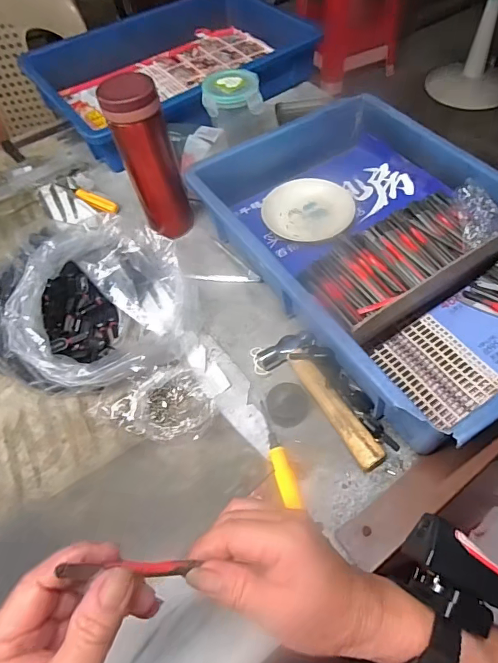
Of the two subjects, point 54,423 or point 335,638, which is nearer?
point 335,638

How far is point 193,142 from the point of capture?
582 millimetres

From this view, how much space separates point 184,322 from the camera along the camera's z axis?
1.591ft

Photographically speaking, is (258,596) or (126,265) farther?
(126,265)

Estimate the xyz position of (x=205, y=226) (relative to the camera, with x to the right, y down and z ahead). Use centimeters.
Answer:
(-5.8, -14.4, 59.5)

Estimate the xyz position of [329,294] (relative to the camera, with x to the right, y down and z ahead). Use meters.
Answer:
(0.090, -0.041, 0.476)

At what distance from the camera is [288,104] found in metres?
0.727

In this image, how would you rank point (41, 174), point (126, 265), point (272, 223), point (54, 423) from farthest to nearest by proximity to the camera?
point (41, 174) → point (272, 223) → point (126, 265) → point (54, 423)

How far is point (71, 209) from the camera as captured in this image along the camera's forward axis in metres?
0.635

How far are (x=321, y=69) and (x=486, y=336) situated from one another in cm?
183.1

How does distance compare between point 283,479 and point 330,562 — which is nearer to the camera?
point 330,562

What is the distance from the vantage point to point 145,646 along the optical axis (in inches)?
12.96

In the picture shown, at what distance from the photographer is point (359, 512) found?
37.0cm

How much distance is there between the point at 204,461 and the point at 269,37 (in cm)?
77.6

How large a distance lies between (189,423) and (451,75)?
2.193 m

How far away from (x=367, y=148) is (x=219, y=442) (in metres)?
0.466

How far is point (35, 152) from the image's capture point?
0.708 m

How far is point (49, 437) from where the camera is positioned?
17.45 inches

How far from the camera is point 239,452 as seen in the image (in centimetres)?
40.8

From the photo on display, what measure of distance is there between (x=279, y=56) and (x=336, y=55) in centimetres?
136.9

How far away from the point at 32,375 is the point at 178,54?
0.695 metres

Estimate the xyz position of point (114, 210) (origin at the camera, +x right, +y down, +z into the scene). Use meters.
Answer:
(-0.184, -0.168, 0.612)

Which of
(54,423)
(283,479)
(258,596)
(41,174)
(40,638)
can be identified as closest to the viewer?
(40,638)
